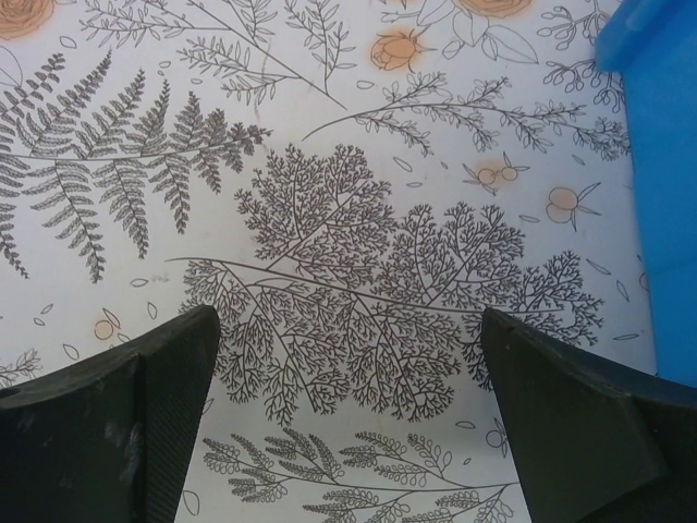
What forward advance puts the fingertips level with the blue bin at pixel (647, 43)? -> 8.1 centimetres in the pointing direction.
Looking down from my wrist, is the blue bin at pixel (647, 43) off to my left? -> Nope.
